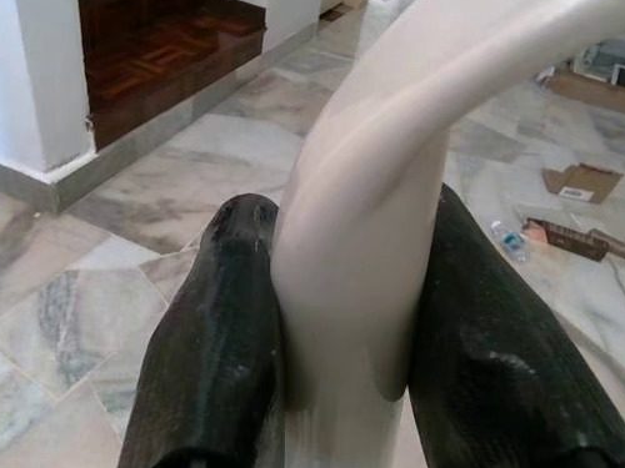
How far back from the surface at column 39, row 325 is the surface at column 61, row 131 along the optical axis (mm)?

It's 162 mm deeper.

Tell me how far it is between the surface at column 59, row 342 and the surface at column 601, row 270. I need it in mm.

It comes to 1243 mm.

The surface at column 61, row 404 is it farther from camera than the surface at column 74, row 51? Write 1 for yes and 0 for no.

0

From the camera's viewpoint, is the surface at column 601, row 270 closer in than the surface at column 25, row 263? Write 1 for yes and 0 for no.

0

